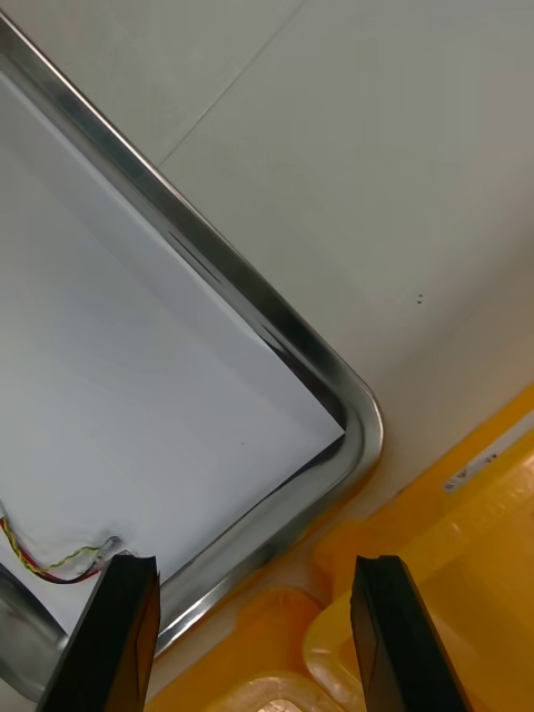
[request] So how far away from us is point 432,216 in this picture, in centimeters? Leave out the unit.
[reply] 21.5
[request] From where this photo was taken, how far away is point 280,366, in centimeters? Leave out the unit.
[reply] 22.8
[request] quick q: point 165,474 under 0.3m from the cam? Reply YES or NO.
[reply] YES
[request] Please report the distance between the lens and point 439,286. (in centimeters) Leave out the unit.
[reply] 22.0
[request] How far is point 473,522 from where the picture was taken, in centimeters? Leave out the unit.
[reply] 17.0
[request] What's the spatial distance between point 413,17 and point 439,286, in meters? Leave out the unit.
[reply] 0.125
